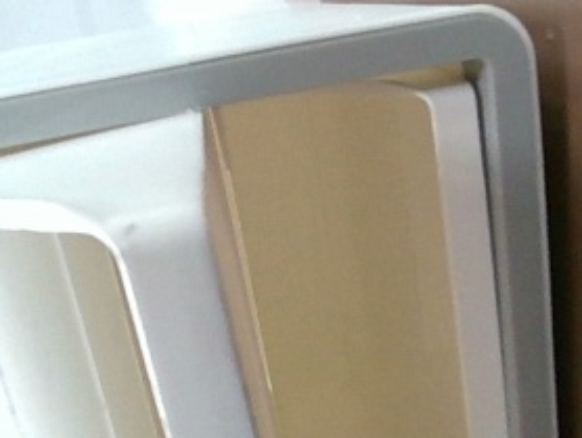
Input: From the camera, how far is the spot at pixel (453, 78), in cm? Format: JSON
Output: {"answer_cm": 20.7}
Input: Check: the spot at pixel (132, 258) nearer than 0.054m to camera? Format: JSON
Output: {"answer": false}
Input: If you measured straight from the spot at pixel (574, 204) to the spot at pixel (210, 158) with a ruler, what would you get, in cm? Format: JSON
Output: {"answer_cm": 9.9}
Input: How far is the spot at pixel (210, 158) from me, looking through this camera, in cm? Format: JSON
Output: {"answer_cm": 16.8}
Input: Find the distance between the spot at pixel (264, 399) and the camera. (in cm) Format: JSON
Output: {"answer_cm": 13.6}
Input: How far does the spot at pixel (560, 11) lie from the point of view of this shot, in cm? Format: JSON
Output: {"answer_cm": 19.9}
